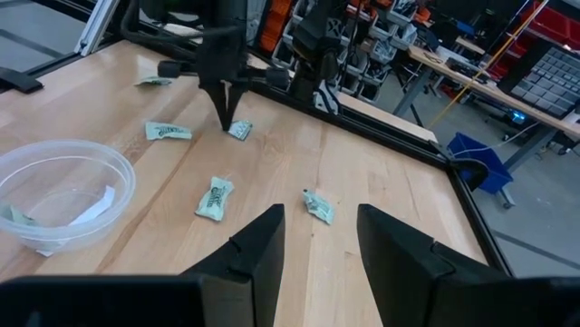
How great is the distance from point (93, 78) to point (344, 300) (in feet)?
1.552

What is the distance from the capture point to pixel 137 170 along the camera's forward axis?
348 millimetres

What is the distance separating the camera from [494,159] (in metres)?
2.481

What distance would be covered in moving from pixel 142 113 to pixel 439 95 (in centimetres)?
423.9

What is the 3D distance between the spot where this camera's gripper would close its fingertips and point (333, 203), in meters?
0.331

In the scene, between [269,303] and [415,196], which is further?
[415,196]

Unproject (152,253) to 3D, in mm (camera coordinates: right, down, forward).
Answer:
(-135, 85, 281)

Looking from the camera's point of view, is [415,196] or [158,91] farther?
[415,196]

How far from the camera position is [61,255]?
9.87 inches

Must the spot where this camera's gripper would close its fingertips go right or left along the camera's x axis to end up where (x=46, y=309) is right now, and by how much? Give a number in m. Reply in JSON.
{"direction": "left", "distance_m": 0.041}

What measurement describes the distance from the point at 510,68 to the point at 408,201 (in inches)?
89.41

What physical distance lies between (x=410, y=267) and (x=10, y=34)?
2515mm

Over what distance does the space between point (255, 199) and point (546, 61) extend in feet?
7.899

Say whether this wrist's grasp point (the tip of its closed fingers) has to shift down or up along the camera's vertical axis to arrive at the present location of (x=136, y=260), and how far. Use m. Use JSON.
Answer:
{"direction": "down", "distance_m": 0.070}

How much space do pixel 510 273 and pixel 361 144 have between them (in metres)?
0.321

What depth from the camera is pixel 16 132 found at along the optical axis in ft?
1.064

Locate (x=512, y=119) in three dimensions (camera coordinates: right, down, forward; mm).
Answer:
(2851, -593, 3759)

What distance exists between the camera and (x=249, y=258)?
65mm

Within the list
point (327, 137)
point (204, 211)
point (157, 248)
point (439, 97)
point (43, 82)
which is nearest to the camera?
point (157, 248)

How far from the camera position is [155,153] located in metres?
0.377

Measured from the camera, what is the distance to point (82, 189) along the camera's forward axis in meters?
0.297

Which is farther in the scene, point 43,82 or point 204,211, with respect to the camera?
point 43,82

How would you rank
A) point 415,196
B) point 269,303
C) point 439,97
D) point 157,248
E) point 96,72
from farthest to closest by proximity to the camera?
point 439,97, point 415,196, point 96,72, point 157,248, point 269,303

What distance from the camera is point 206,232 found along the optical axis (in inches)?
12.62

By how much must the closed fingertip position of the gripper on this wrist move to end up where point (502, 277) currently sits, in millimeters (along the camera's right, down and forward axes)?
(32, 4, -51)

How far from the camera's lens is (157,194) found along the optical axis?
1.090 ft

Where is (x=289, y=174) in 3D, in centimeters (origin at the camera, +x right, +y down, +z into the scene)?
(-0.4, 1.4, 44.5)
